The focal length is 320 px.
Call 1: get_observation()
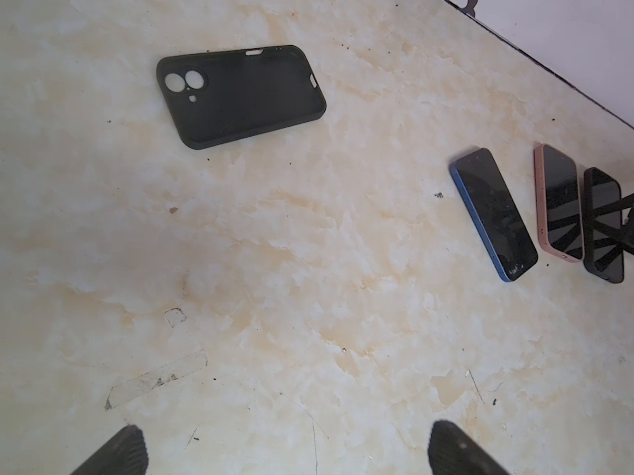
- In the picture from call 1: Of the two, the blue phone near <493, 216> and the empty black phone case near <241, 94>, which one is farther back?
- The blue phone
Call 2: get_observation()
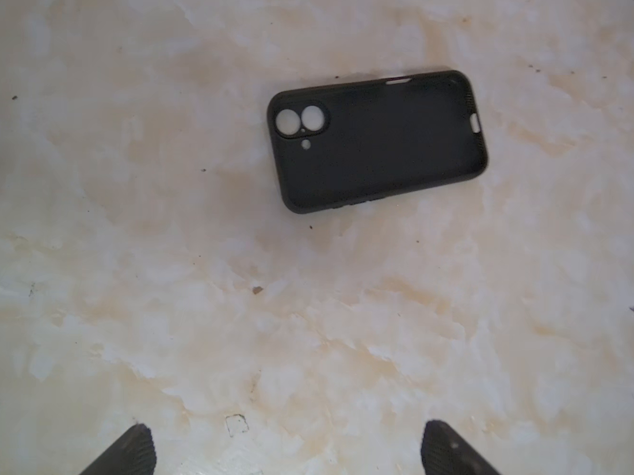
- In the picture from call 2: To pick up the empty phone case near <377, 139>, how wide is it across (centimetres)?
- 7.6 centimetres
